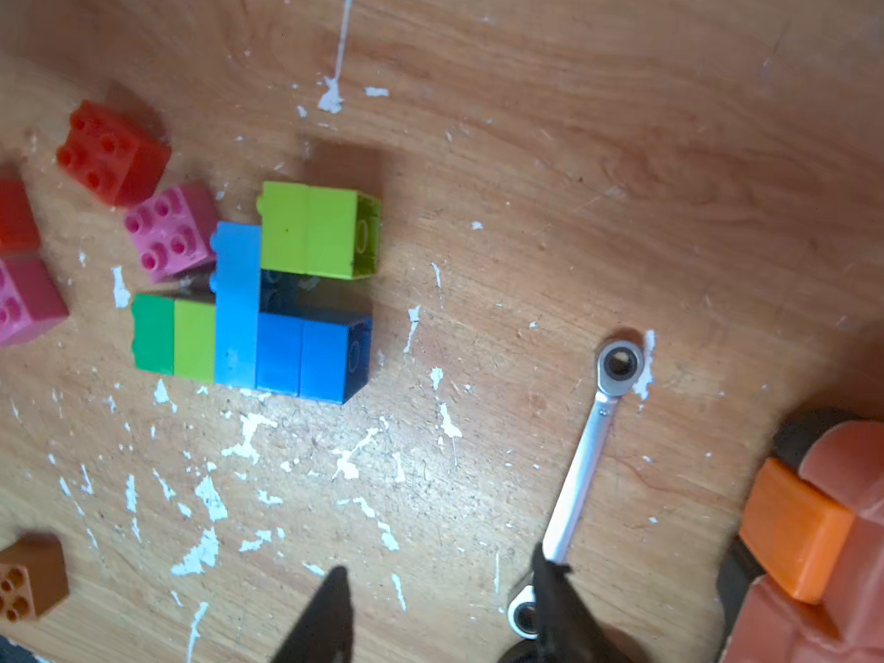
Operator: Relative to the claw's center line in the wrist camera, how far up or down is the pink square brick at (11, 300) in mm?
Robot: 8 mm up
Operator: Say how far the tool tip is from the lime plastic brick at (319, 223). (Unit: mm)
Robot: 128 mm
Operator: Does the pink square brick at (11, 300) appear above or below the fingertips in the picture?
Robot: above
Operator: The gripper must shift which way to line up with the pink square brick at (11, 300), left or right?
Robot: left
